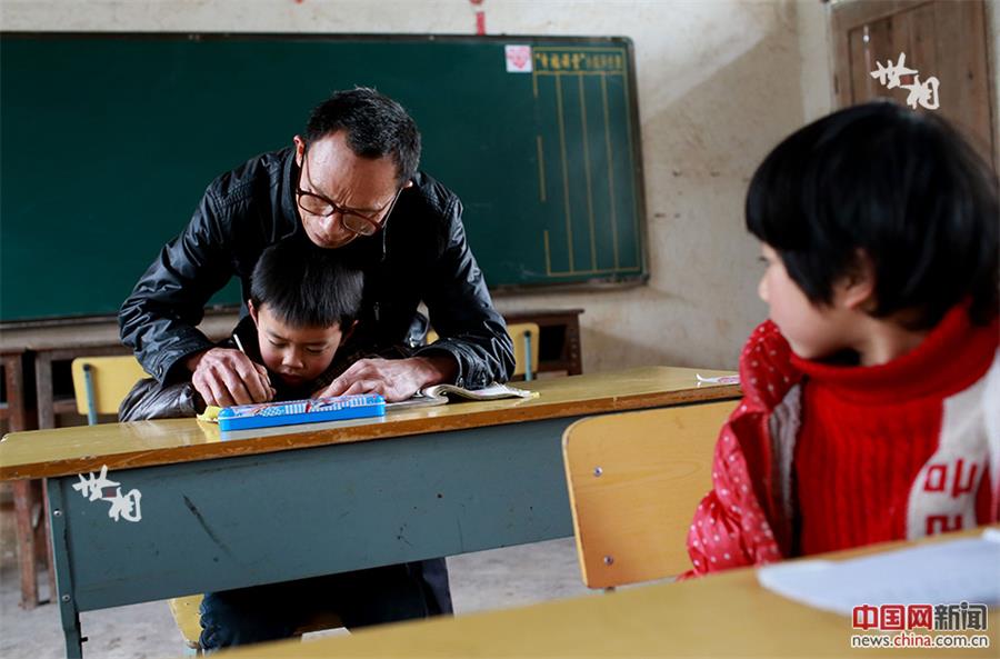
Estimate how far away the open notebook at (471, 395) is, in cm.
189.3
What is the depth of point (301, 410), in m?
1.69
